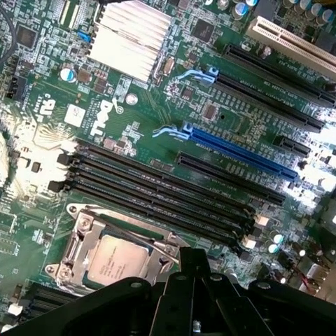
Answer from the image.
How far is the ribbed silver heat sink at (130, 38) from where the picture was taken? Reply in plain English.
The distance from the camera to the ribbed silver heat sink at (130, 38) is 17.6 cm.
Tell me how far into the scene the cpu at (117, 259) sits, measured from the camera. Reply in plain English.
In this image, the depth of the cpu at (117, 259) is roughly 21.3 cm.
From the camera, how far is the brand DELL at (106, 115)? Reply in plain English.
The estimated depth of the brand DELL at (106, 115) from the camera is 19.5 cm.
depth of point (125, 28)
Reply in plain English.
The z-distance from the camera to point (125, 28) is 17.4 cm.
